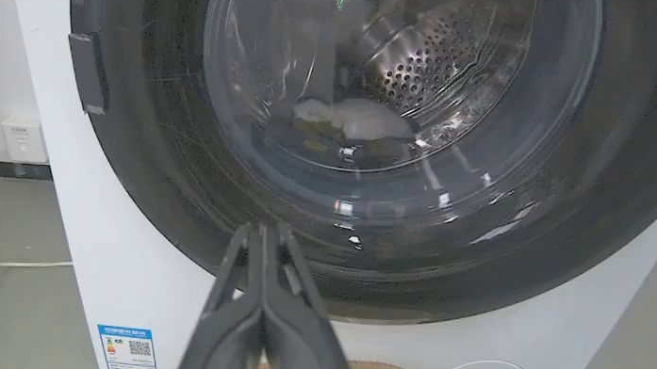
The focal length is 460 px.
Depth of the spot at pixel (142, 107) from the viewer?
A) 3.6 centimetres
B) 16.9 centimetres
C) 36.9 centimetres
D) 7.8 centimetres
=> C
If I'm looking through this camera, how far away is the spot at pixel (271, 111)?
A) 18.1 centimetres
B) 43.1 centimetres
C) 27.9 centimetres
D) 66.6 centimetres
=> B
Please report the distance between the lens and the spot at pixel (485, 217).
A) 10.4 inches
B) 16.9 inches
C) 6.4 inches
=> B
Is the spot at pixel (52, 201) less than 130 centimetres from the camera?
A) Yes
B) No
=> A
